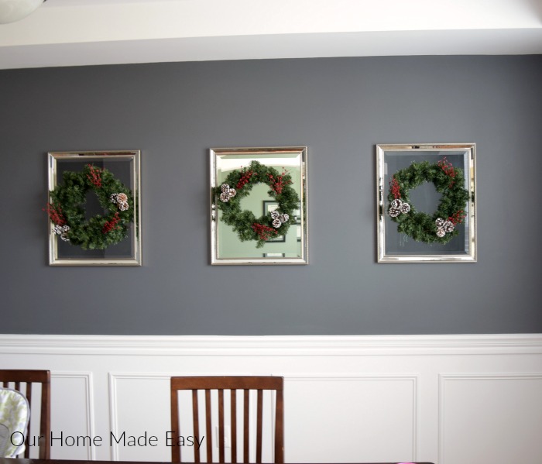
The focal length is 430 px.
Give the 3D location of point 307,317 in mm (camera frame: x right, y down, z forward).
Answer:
(203, 484, 2422)

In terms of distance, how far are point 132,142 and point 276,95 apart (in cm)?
86

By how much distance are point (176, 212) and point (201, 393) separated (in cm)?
101

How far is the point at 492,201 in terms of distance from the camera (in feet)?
7.84

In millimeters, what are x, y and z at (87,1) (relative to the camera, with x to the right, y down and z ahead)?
(-918, -1152, 2148)

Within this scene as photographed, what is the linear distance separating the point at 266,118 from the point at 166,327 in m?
1.31

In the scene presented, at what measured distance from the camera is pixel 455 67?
2.39 metres

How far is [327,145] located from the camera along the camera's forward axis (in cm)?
241

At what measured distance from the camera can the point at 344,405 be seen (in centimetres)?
240

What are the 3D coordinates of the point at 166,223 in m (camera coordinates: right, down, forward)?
(-0.59, -0.05, 2.45)

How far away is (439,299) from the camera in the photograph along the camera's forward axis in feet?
7.88

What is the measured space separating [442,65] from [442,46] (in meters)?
0.13

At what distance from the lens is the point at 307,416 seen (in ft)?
7.89

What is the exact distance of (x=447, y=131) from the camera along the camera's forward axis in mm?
2393

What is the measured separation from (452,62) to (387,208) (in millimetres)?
891

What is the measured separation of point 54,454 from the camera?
2.49 m

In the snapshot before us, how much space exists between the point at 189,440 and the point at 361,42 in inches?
92.3

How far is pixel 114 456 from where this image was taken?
8.07 feet
